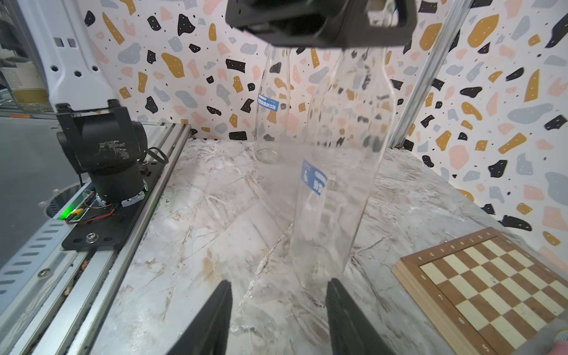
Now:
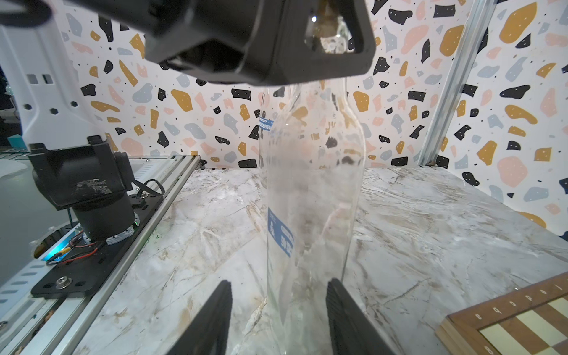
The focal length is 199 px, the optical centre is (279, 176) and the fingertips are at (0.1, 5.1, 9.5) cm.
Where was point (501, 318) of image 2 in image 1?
[434, 259]
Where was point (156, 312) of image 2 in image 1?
[182, 261]
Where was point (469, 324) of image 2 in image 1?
[413, 262]
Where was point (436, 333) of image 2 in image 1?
[391, 270]
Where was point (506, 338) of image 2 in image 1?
[435, 270]
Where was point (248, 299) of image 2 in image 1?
[256, 250]
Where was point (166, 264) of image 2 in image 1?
[181, 224]
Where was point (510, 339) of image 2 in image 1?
[437, 270]
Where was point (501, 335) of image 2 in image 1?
[432, 269]
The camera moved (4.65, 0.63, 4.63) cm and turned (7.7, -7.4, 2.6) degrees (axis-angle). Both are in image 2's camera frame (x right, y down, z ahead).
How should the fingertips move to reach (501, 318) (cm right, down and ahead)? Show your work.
Match in image 1: (434, 259)
Lens distortion: small
Corrected for the turn = (434, 259) rotated by (-7.7, 7.4, -2.6) degrees = (500, 297)
Parallax in y = 297 − 318 = -21 px
Pixels from centre = 297 − 176 = 121 px
Depth = (focal length × move down − pixels from centre × move ahead) / parallax = (199 × 0.63 − 121 × 4.63) / (-21) = (125.37 − 560.23) / (-21) = -434.86 / (-21) = 20.7 cm
Right of the camera ≈ 23.2 cm
Down from the camera ≈ 13.8 cm
From the fingertips = (right, down, depth) − fingertips = (23.2, 13.8, 20.7) − (0.1, 5.1, 9.5) = (23.1, 8.7, 11.2) cm
Between the fingers? no
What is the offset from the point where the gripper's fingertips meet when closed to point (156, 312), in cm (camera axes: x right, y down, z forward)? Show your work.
Match in image 1: (182, 261)
Lens distortion: small
Corrected for the turn = (182, 261) rotated by (-7.7, 7.4, -2.6) degrees = (211, 293)
Parallax in x = 211 − 156 = 55 px
Pixels from centre = 211 − 279 = -68 px
Depth = (focal length × move right − pixels from centre × move ahead) / parallax = (199 × 4.65 − (-68) × 4.63) / 55 = (925.35 − (-314.84)) / 55 = 1240.19 / 55 = 22.5 cm
Right of the camera ≈ -14.0 cm
Down from the camera ≈ 14.4 cm
From the fingertips = (right, down, depth) − fingertips = (-14.0, 14.4, 22.5) − (0.1, 5.1, 9.5) = (-14.1, 9.3, 13.0) cm
Between the fingers? no
